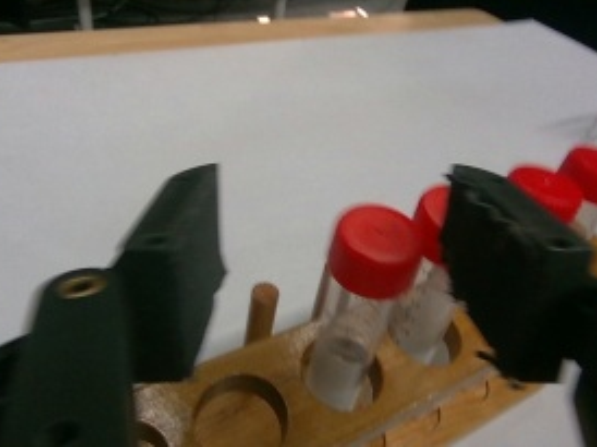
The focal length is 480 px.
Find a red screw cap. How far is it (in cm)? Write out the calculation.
Position in the image: (550, 188)
Endpoints: (524, 166), (577, 208)
Size in pixels = sqrt((577 - 524)^2 + (208 - 166)^2) = 68 px
True size ≈ 1.8 cm
Depth = focal length * true size / size in pixels = 480 * 1.8 / 68 = 12.7 cm
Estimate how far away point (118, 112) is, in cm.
35.5
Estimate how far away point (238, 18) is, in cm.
210.0
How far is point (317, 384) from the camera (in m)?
0.123
